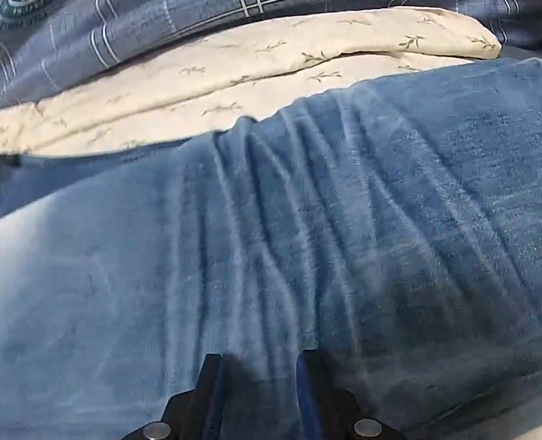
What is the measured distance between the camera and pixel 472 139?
13.4 centimetres

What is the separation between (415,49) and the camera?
0.768ft

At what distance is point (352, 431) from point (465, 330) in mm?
59

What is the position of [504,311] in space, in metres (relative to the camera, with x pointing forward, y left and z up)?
(0.101, -0.082, -0.029)

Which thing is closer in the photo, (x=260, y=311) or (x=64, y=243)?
(x=260, y=311)

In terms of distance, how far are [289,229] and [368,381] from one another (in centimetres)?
6.2

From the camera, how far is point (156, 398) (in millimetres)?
109

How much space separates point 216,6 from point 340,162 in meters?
0.26

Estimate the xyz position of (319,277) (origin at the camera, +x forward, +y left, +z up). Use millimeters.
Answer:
(122, -17, -20)

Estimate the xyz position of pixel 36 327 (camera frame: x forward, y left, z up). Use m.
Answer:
(0.129, 0.106, -0.045)

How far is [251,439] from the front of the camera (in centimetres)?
9.8

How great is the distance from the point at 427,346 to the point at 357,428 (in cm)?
4.8

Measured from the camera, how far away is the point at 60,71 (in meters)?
0.33

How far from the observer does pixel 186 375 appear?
0.366 ft

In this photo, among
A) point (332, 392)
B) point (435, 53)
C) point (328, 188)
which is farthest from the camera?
point (435, 53)

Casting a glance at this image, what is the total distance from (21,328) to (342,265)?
0.14 m

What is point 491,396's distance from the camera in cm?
9.0

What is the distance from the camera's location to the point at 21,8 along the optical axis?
289 millimetres

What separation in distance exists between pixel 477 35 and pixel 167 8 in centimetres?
28.6

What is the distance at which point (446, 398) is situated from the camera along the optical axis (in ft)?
0.30

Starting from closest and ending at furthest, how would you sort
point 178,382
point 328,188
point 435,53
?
point 178,382 < point 328,188 < point 435,53

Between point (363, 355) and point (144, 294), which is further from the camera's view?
point (144, 294)
